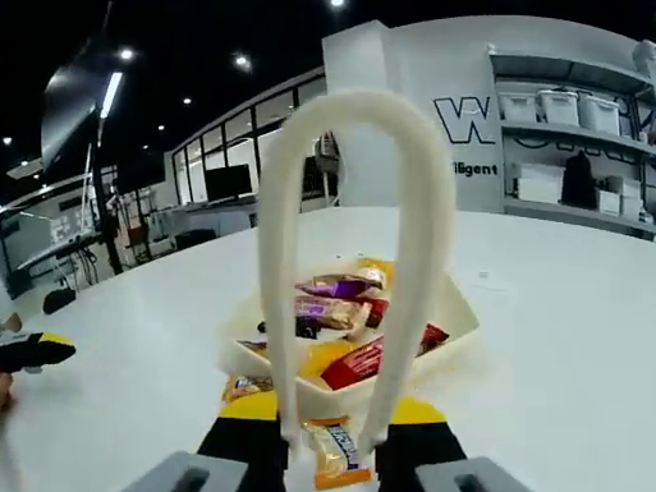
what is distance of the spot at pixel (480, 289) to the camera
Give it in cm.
28.4 cm.

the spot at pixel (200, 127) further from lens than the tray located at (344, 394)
Yep.

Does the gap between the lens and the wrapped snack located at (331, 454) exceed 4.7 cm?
Yep.

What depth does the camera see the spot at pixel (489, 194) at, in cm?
206.7 cm.

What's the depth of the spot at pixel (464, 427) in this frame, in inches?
4.5 in.

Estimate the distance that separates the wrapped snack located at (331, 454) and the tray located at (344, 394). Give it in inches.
1.3 in.

